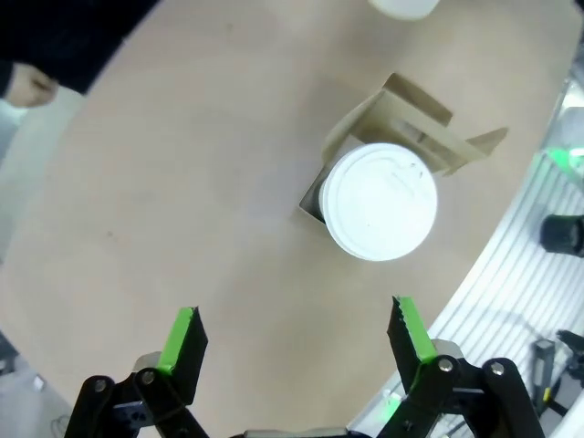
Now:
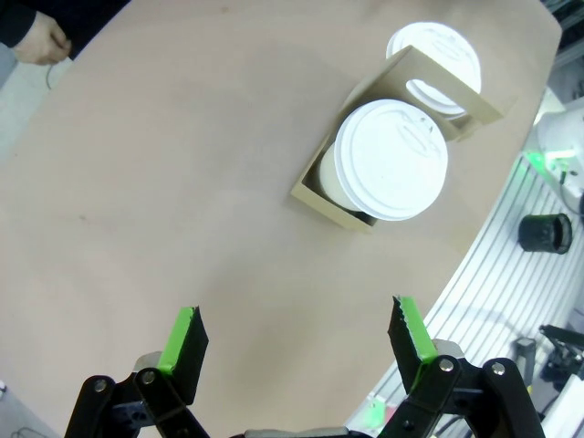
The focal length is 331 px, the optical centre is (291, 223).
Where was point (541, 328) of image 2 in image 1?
[558, 331]
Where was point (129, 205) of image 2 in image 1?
[150, 220]
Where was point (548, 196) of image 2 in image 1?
[572, 195]
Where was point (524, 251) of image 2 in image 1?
[546, 252]
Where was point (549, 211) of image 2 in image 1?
[573, 211]
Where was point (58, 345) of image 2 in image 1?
[91, 345]
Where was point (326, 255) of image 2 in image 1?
[333, 264]
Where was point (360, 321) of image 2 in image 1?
[368, 327]
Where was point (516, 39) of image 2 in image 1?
[534, 33]
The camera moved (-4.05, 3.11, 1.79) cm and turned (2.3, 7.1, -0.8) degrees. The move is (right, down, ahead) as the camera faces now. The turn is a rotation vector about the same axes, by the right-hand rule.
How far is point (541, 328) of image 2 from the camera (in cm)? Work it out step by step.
Same point in image 1: (558, 331)
Lens distortion: too large to triangulate
Estimated depth: about 48.7 cm
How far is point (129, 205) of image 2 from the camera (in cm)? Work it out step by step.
Same point in image 1: (150, 220)
Lens distortion: too large to triangulate
Estimated depth: about 36.5 cm
